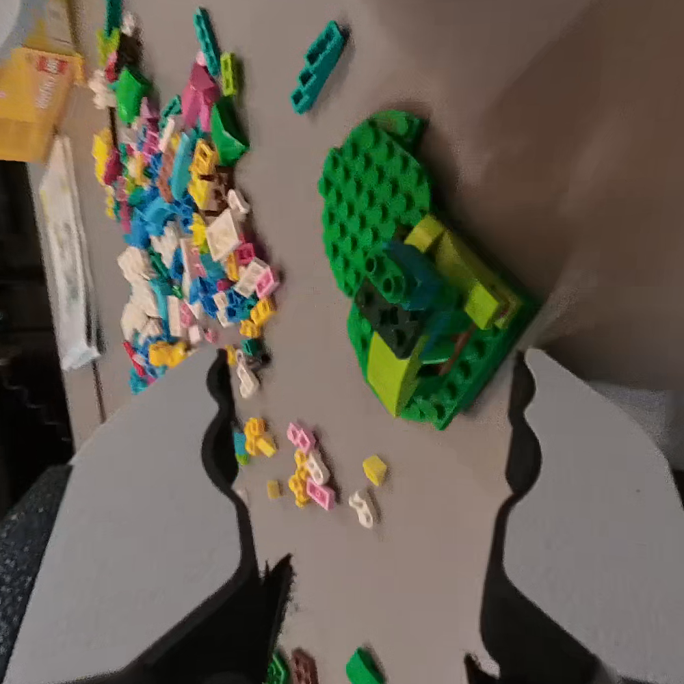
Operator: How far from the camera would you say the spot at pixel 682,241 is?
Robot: About 11.2cm
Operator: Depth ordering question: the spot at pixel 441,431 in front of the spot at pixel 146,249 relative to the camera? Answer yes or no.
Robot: Yes
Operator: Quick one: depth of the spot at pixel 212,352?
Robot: About 12.1cm
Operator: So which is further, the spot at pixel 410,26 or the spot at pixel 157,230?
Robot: The spot at pixel 157,230
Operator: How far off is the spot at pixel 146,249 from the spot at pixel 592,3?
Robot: About 29.6cm
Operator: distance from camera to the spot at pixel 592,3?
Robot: About 12.6cm
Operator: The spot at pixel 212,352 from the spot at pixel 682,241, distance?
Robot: About 10.1cm
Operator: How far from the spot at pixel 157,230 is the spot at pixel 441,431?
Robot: About 24.0cm
